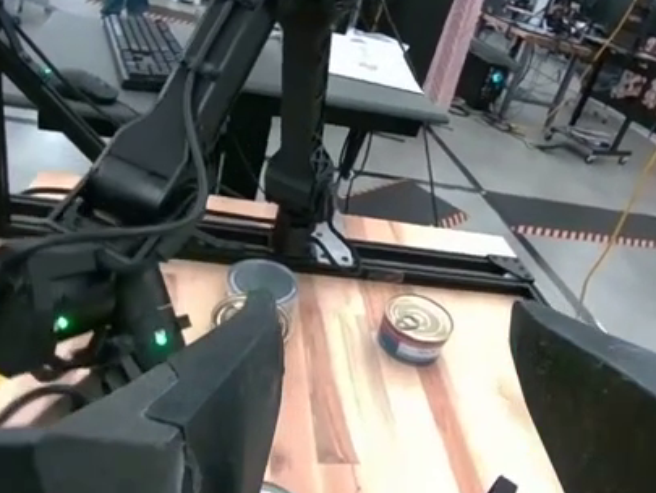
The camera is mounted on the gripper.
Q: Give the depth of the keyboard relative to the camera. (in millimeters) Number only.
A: 1078
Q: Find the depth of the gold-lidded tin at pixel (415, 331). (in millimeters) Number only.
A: 605
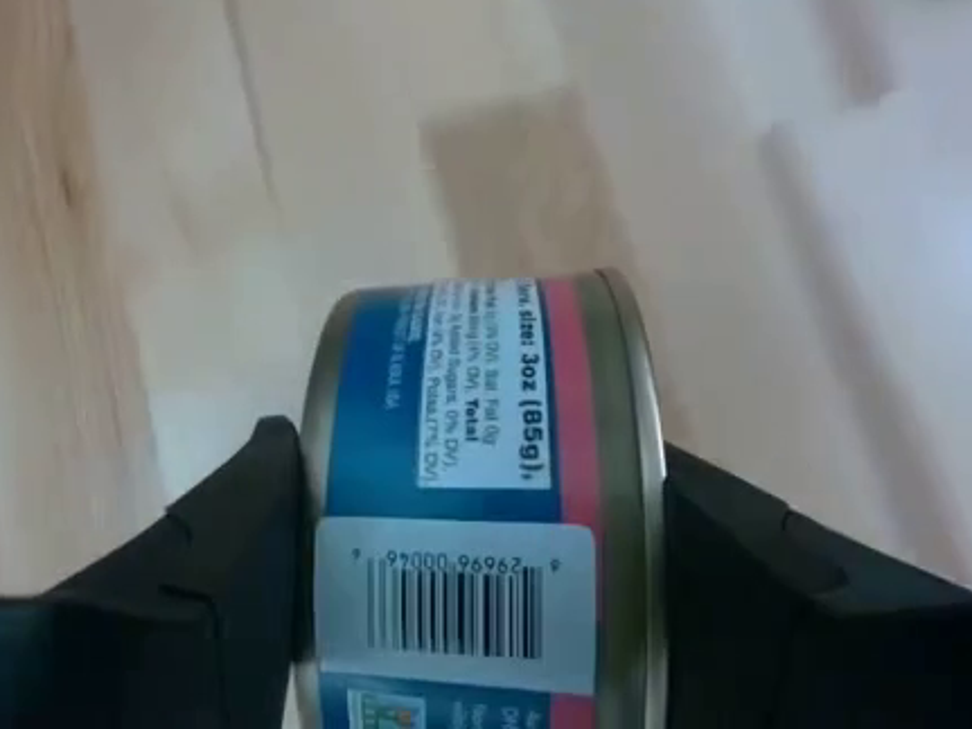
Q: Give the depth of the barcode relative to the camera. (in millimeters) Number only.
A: 82
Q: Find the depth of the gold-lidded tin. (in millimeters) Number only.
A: 99
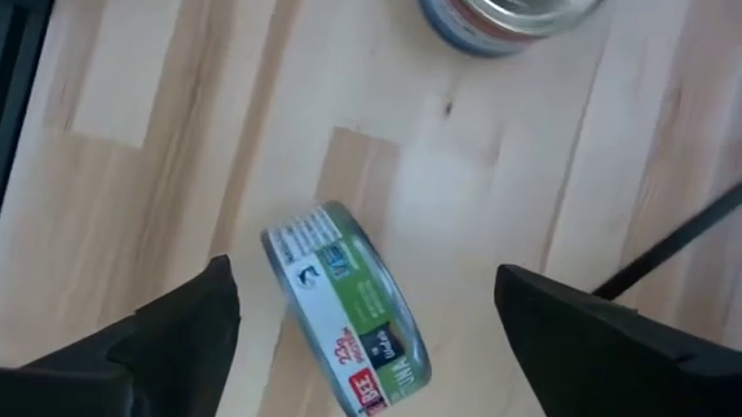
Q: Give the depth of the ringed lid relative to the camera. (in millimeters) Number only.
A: 182
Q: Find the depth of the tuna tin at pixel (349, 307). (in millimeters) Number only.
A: 134
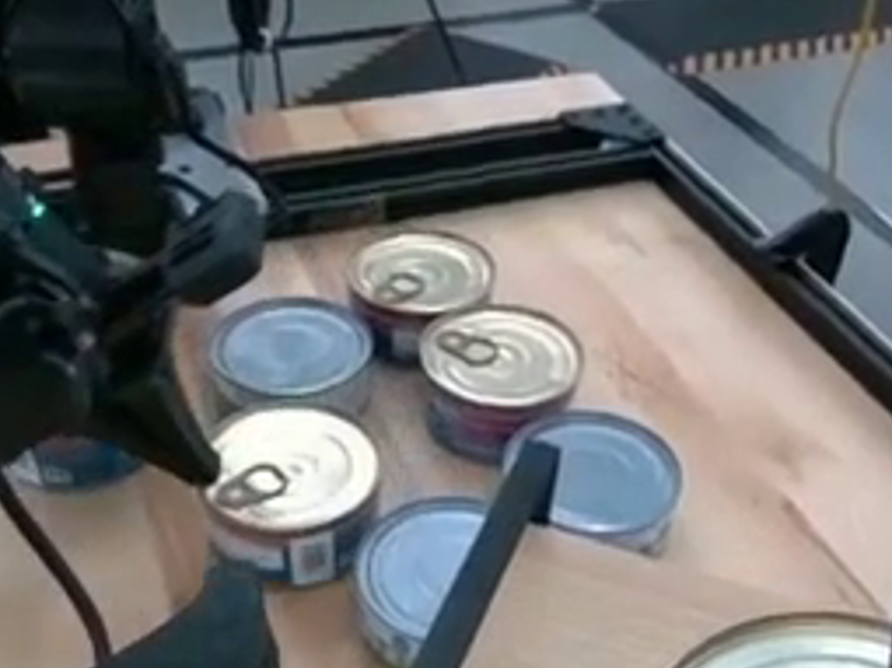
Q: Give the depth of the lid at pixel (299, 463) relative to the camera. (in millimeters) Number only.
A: 520
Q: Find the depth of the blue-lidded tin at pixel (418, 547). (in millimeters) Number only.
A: 496
